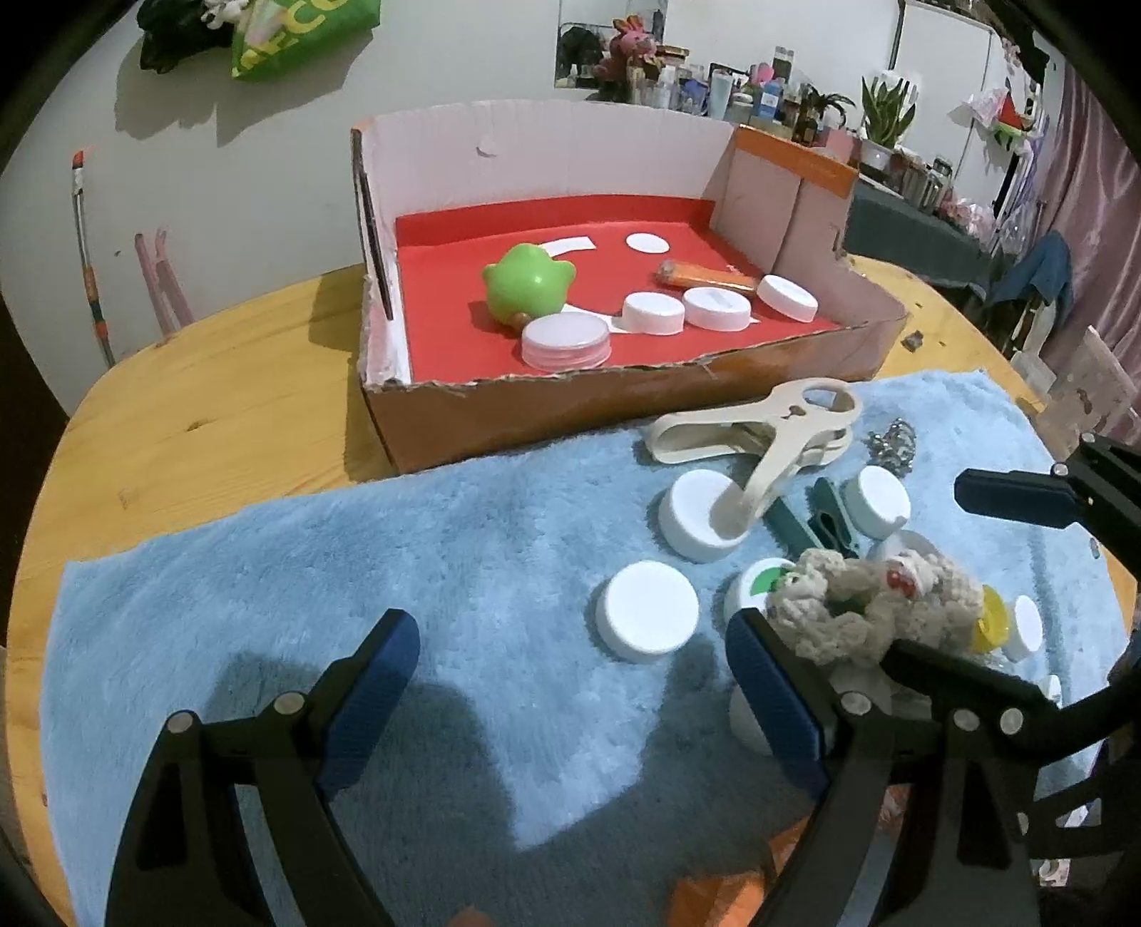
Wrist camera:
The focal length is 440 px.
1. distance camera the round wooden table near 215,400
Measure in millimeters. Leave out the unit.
182
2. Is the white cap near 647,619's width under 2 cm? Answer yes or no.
no
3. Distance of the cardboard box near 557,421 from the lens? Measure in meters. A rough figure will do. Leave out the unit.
0.15
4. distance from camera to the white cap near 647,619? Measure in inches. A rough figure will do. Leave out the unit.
5
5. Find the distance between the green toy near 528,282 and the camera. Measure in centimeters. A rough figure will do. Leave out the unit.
18
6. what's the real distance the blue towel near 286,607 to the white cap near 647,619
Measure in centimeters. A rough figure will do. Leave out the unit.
12
